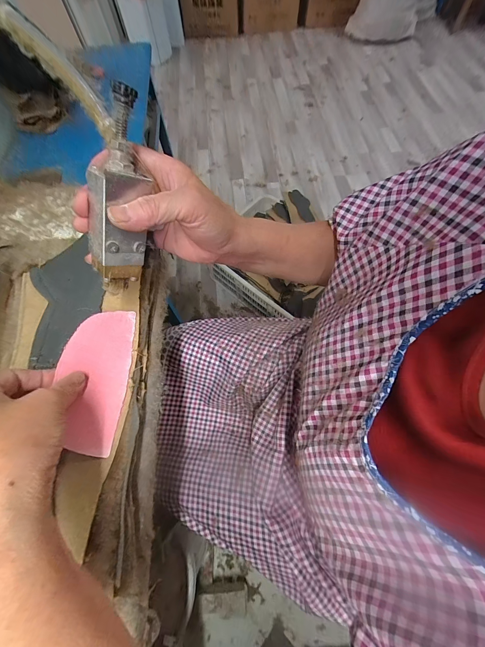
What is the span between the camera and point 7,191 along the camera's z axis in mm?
408

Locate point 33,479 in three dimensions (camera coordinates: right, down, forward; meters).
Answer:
(-0.113, 0.085, 0.135)

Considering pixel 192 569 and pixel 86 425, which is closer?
pixel 86 425

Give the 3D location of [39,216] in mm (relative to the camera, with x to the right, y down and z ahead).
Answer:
(-317, -168, 391)

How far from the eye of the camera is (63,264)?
0.285m

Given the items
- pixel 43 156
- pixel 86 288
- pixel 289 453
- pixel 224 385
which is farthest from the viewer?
pixel 43 156

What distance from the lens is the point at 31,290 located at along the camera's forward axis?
26.5 centimetres

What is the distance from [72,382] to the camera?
0.708ft

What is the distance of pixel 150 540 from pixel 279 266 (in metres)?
0.305

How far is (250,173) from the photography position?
1433mm

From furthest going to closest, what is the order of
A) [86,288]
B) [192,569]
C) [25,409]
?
[192,569], [86,288], [25,409]

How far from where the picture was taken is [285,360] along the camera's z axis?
0.436 meters

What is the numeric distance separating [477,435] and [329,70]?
8.181ft

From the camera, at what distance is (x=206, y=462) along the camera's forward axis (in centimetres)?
45.1

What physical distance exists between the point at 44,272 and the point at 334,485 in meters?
0.358

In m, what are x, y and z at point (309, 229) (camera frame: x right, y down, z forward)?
(0.083, -0.117, 0.313)

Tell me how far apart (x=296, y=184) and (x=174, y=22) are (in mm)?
1469

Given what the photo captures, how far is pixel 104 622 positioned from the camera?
0.404 ft

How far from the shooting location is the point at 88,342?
0.797 feet

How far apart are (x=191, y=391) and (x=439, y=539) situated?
1.344ft

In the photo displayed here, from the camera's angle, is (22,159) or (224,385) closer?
(224,385)

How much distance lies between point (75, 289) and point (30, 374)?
4.21 inches

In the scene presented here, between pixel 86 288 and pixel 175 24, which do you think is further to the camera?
pixel 175 24
